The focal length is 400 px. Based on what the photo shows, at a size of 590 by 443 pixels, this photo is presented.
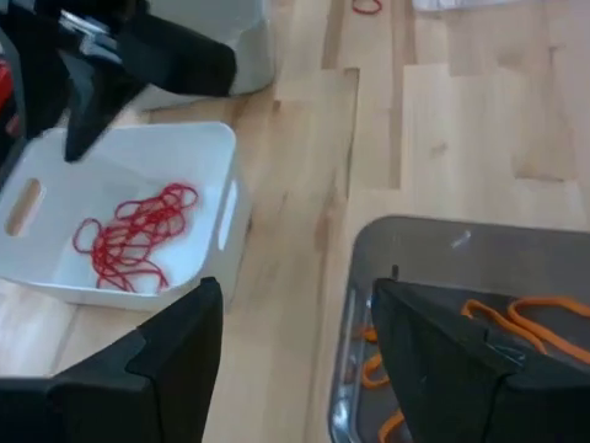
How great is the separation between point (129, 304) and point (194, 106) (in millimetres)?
241

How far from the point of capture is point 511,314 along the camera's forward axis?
0.28m

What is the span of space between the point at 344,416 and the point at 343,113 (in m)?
0.27

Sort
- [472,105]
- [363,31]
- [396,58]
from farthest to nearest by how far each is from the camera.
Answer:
[363,31] > [396,58] > [472,105]

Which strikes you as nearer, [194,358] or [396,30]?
[194,358]

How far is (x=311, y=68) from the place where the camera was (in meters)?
0.44

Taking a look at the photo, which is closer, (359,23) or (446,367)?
(446,367)

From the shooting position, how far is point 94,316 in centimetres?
32.8

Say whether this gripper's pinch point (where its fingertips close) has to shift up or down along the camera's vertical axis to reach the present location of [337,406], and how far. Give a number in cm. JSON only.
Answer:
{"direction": "down", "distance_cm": 10.0}

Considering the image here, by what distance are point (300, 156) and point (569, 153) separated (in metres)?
0.22

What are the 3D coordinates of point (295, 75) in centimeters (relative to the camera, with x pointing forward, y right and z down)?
(43.9, 0.0, -16.0)

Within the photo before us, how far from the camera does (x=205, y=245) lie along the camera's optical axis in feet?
0.83

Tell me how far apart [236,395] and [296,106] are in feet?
0.93

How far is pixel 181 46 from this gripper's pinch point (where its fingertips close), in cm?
13.2

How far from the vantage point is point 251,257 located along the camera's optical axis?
33.4 cm

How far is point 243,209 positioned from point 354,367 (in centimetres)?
14.7

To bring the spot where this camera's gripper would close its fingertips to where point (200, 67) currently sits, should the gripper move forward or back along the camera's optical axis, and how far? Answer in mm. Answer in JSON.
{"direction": "forward", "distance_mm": 80}

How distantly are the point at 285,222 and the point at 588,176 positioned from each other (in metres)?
0.24

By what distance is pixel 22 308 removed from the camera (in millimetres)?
344

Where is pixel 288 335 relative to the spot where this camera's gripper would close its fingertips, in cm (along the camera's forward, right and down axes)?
(18.7, -0.7, 6.5)

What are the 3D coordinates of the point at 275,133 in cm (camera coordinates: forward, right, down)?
(40.1, -2.0, -8.8)

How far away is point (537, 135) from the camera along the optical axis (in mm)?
351

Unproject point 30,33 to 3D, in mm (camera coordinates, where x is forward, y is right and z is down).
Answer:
(216, -152, -108)

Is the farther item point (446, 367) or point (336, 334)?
point (336, 334)

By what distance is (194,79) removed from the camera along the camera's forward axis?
0.19 m

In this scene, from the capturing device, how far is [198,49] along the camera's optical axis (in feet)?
0.61

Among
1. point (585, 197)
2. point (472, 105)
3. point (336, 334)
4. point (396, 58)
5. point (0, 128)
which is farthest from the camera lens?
point (0, 128)
